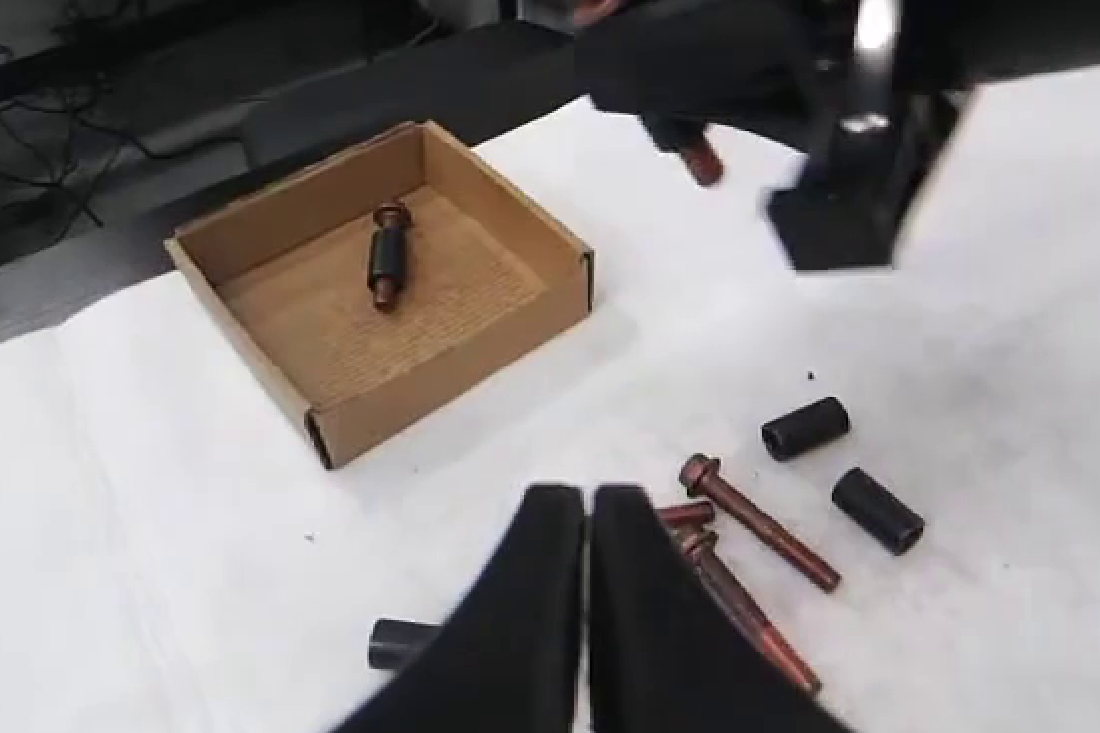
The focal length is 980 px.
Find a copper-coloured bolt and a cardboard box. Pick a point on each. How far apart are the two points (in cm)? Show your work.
Copper-coloured bolt: at (699, 473), depth ≈ 40.2 cm
Cardboard box: at (271, 263), depth ≈ 53.2 cm
Offset in the image plane ≈ 23.4 cm
Depth offset = 53.2 − 40.2 = 13.0 cm
Distance = √(offset in the image plane² + depth offset²) = √(23.4² + 13.0²) = 26.8 cm
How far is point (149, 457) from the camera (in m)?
0.444
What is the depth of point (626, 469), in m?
0.422
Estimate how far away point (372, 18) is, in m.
2.156
